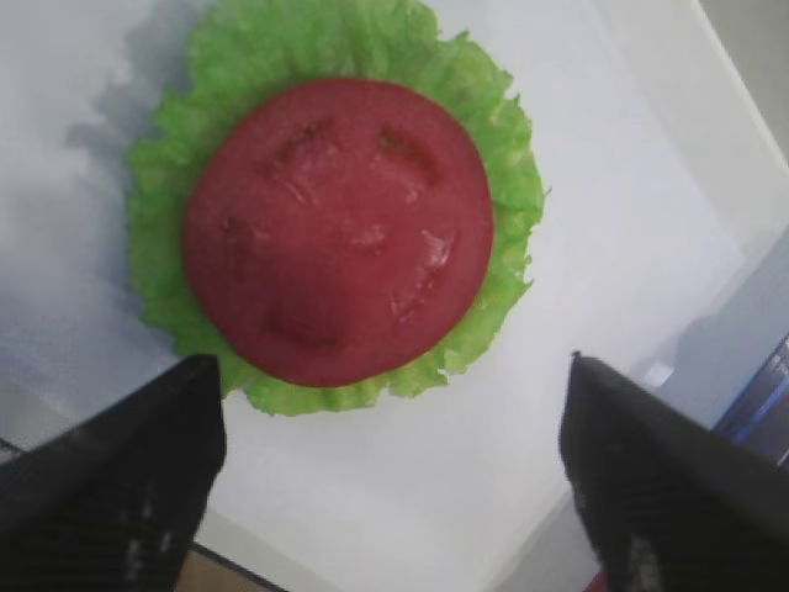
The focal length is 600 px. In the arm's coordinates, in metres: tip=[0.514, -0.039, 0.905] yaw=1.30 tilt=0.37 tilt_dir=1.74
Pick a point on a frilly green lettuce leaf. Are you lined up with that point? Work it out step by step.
Frilly green lettuce leaf: at (160, 247)
Going straight down, the gripper lands at: (343, 337)
Gap right in the image ≈ -0.043 m
Gap up in the image ≈ 0.025 m
Image right, in the arm's axes = (cos(yaw), sin(yaw)) = (cos(1.30), sin(1.30)) = (0.267, 0.964)
Image up, in the arm's axes = (-sin(yaw), cos(yaw)) = (-0.964, 0.267)
Move = gap right · image right + gap up · image up = -0.043 · (0.267, 0.964) + 0.025 · (-0.964, 0.267) = (-0.036, -0.035) m
New position = tip + move = (0.514, -0.039) + (-0.036, -0.035) = (0.478, -0.074) m
Distance to move = √((-0.036)² + (-0.035)²) = 0.050 m
Lined up (within 0.02 m)? 0.050 ≥ 0.02, so no
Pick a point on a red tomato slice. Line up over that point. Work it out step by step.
Red tomato slice: at (339, 228)
Going straight down, the gripper lands at: (343, 337)
Gap right in the image ≈ -0.001 m
Gap up in the image ≈ 0.029 m
Image right, in the arm's axes = (cos(yaw), sin(yaw)) = (cos(1.30), sin(1.30)) = (0.267, 0.964)
Image up, in the arm's axes = (-sin(yaw), cos(yaw)) = (-0.964, 0.267)
Move = gap right · image right + gap up · image up = -0.001 · (0.267, 0.964) + 0.029 · (-0.964, 0.267) = (-0.028, 0.007) m
New position = tip + move = (0.514, -0.039) + (-0.028, 0.007) = (0.486, -0.032) m
Distance to move = √((-0.028)² + 0.007²) = 0.029 m
Lined up already (within 0.02 m)? 0.029 ≥ 0.02, so no
